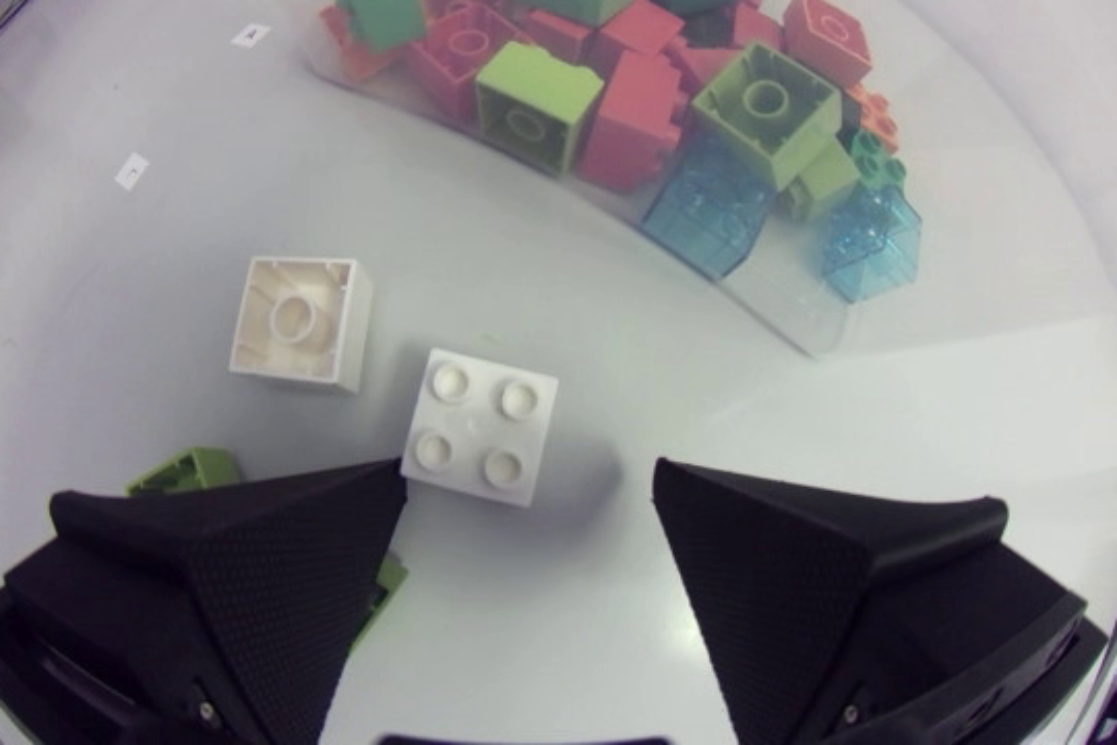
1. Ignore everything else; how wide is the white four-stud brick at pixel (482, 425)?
31 mm.
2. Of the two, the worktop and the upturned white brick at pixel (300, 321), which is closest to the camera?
The upturned white brick.
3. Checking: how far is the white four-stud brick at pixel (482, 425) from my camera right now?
107 mm.
